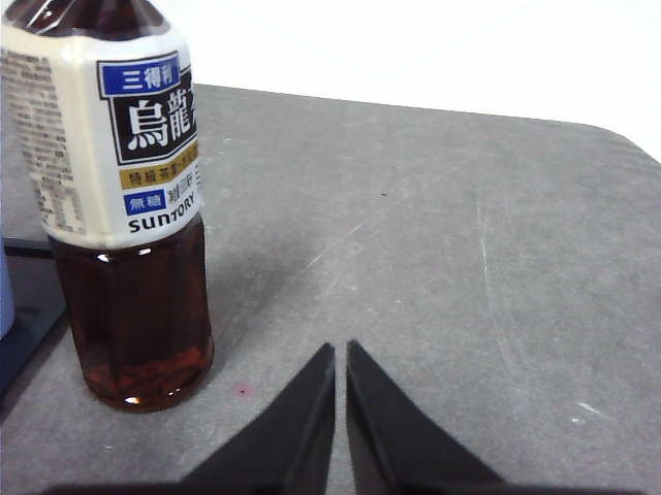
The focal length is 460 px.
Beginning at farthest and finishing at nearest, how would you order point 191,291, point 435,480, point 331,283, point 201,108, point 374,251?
point 201,108 → point 374,251 → point 331,283 → point 191,291 → point 435,480

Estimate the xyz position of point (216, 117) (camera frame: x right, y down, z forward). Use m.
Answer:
(-0.149, -0.158, 0.569)

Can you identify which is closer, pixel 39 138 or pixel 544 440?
pixel 39 138

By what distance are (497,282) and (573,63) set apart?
44.5cm

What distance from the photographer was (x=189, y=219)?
7.58 inches

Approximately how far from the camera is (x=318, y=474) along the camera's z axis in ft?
0.309

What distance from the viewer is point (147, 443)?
0.713 feet

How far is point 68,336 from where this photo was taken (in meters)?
0.264

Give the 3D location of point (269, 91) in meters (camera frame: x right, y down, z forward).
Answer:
(-0.101, -0.225, 0.677)

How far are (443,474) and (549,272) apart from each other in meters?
0.339

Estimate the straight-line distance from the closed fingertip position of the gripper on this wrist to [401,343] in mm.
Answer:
173

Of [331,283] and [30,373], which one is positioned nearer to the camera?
[30,373]

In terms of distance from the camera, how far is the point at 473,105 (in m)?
0.676

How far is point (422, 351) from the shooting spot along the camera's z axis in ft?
0.937

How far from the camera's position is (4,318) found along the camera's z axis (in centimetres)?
25.1

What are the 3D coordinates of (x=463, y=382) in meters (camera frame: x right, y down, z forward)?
(0.072, 0.079, 0.269)

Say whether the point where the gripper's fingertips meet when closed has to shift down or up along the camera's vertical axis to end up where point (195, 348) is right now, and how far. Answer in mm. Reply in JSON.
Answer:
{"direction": "down", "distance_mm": 21}

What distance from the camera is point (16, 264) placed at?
0.304 meters

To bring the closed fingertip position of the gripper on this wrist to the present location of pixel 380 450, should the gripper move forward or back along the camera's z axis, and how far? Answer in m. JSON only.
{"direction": "back", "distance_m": 0.048}

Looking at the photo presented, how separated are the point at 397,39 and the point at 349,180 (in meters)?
0.277

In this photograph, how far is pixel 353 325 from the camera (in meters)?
0.297

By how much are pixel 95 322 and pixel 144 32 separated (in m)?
0.119

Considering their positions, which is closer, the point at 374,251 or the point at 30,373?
the point at 30,373

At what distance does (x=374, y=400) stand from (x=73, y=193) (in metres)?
0.131

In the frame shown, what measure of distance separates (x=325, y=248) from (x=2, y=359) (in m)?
0.213

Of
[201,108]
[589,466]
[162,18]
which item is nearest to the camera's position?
[162,18]

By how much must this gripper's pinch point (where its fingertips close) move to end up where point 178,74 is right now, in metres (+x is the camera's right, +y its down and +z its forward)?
(-0.057, -0.089, 0.040)
